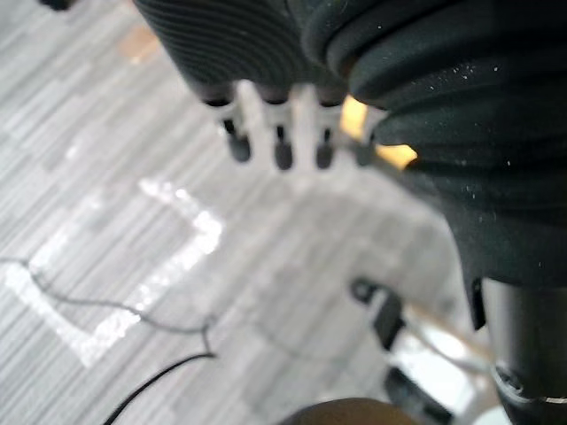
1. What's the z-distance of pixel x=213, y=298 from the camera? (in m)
0.570 m, roughly.
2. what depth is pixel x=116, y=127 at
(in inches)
Around 29.0 in.
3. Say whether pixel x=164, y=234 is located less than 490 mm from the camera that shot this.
No.
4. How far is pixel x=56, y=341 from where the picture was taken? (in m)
Estimated at 0.572 m.
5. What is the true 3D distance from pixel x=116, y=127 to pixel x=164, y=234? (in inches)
It's about 14.1 in.
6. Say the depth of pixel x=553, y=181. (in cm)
I'd estimate 7.3 cm.
